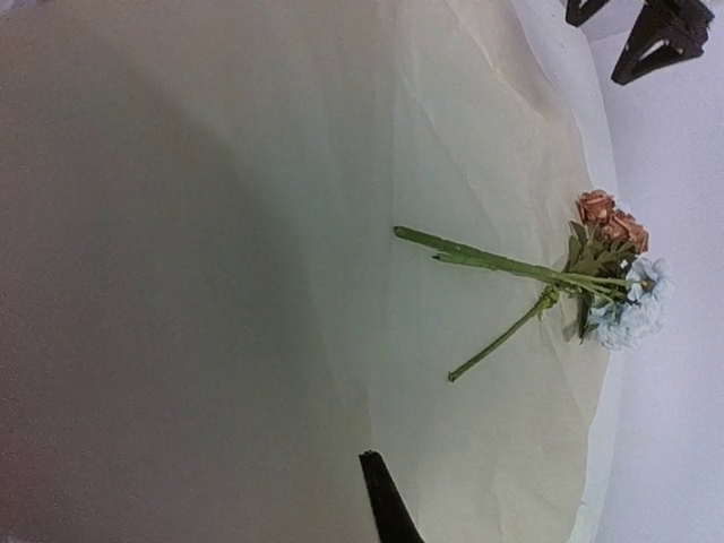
Q1. What distance is the spot at pixel 109,479 from the camera at?
A1. ~0.118 m.

Q2. Report the depth difference of the spot at pixel 328,488 with respect to the spot at pixel 177,225.
A2. ~0.035 m.

Q3. Camera distance of the spot at pixel 612,155?
A3. ~0.582 m.

Q4. What's the additional depth of the spot at pixel 351,204 compared with the spot at pixel 255,180?
A4. ~0.033 m.

Q5. What's the distance from my viewpoint to the spot at pixel 399,199?
A5. ~0.224 m.

Q6. How far are the spot at pixel 612,155 and the spot at pixel 255,180 from each other?
A6. ~0.682 m.

